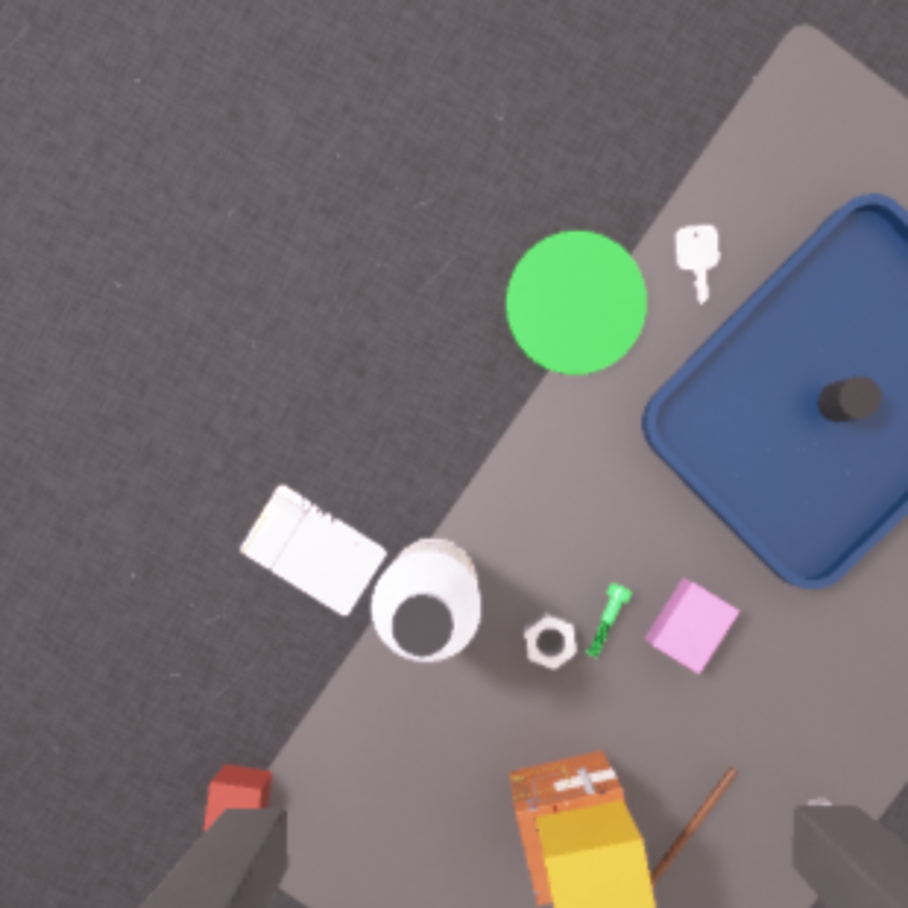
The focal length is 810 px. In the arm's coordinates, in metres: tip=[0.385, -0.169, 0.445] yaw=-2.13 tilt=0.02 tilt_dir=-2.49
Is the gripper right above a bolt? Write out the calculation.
Bolt: at (607, 616)
Spot straight below the gripper: (477, 560)
Gap right in the picture ~ 0.089 m
Gap up in the picture ~ -0.039 m
Picture right, in the arm's axes = (cos(yaw), sin(yaw)) = (cos(-2.13), sin(-2.13)) = (-0.531, -0.848)
Picture up, in the arm's axes = (-sin(yaw), cos(yaw)) = (0.848, -0.531)
Move = gap right * picture right + gap up * picture up = 0.089 * (-0.531, -0.848) + (-0.039) * (0.848, -0.531) = (-0.080, -0.055) m
New position = tip + move = (0.385, -0.169) + (-0.080, -0.055) = (0.305, -0.224) m
Distance to move = sqrt((-0.080)**2 + (-0.055)**2) = 0.097 m
Lined up (within 0.02 m)? 0.097 >= 0.02, so no
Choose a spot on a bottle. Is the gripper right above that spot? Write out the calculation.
Bottle: at (423, 610)
Spot straight below the gripper: (477, 560)
Gap right in the picture ~ -0.029 m
Gap up in the picture ~ -0.006 m
Picture right, in the arm's axes = (cos(yaw), sin(yaw)) = (cos(-2.13), sin(-2.13)) = (-0.531, -0.848)
Picture up, in the arm's axes = (-sin(yaw), cos(yaw)) = (0.848, -0.531)
Move = gap right * picture right + gap up * picture up = -0.029 * (-0.531, -0.848) + (-0.006) * (0.848, -0.531) = (0.010, 0.028) m
New position = tip + move = (0.385, -0.169) + (0.010, 0.028) = (0.395, -0.141) m
Distance to move = sqrt(0.010**2 + 0.028**2) = 0.030 m
Lined up (within 0.02 m)? 0.030 >= 0.02, so no
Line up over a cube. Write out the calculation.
Cube: at (598, 874)
Spot straight below the gripper: (477, 560)
Gap right in the picture ~ 0.064 m
Gap up in the picture ~ -0.163 m
Picture right, in the arm's axes = (cos(yaw), sin(yaw)) = (cos(-2.13), sin(-2.13)) = (-0.531, -0.848)
Picture up, in the arm's axes = (-sin(yaw), cos(yaw)) = (0.848, -0.531)
Move = gap right * picture right + gap up * picture up = 0.064 * (-0.531, -0.848) + (-0.163) * (0.848, -0.531) = (-0.172, 0.032) m
New position = tip + move = (0.385, -0.169) + (-0.172, 0.032) = (0.213, -0.137) m
Distance to move = sqrt((-0.172)**2 + 0.032**2) = 0.175 m
Lined up before moving (within 0.02 m)? 0.175 >= 0.02, so no
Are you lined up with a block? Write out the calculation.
Block: at (692, 625)
Spot straight below the gripper: (477, 560)
Gap right in the picture ~ 0.143 m
Gap up in the picture ~ -0.042 m
Picture right, in the arm's axes = (cos(yaw), sin(yaw)) = (cos(-2.13), sin(-2.13)) = (-0.531, -0.848)
Picture up, in the arm's axes = (-sin(yaw), cos(yaw)) = (0.848, -0.531)
Move = gap right * picture right + gap up * picture up = 0.143 * (-0.531, -0.848) + (-0.042) * (0.848, -0.531) = (-0.112, -0.099) m
New position = tip + move = (0.385, -0.169) + (-0.112, -0.099) = (0.273, -0.268) m
Distance to move = sqrt((-0.112)**2 + (-0.099)**2) = 0.149 m
Lined up (within 0.02 m)? 0.149 >= 0.02, so no
